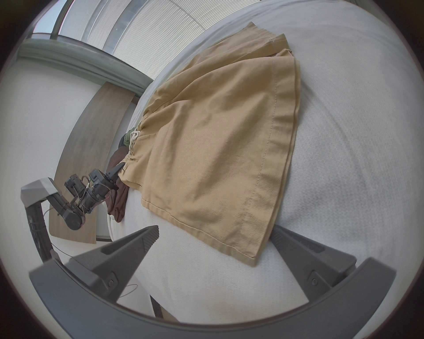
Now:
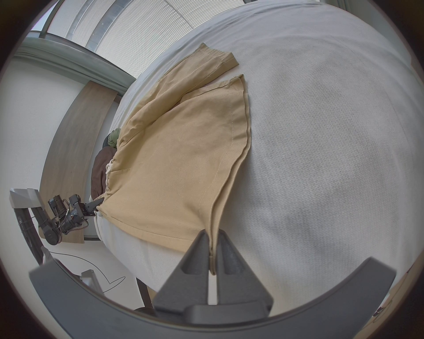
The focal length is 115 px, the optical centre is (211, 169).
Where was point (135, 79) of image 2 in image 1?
[153, 80]
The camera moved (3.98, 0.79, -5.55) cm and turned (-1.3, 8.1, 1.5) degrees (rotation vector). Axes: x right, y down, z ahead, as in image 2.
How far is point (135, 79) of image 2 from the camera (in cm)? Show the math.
In image 1: (153, 80)
Lens distortion: too large to triangulate
Depth by eye ~ 88.3 cm
